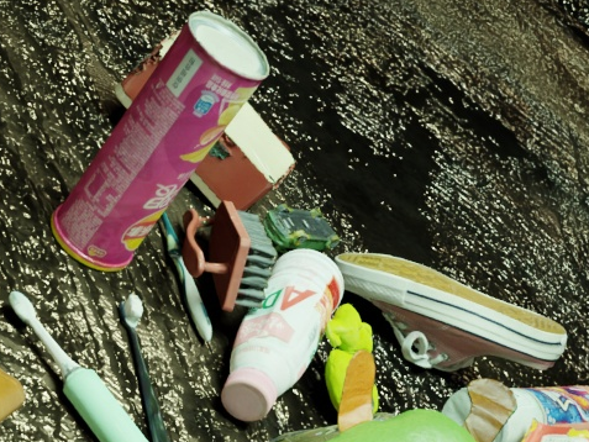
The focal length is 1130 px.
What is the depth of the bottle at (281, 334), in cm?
94.7
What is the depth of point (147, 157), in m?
0.83
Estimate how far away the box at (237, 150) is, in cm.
107.1
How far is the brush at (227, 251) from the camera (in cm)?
96.1
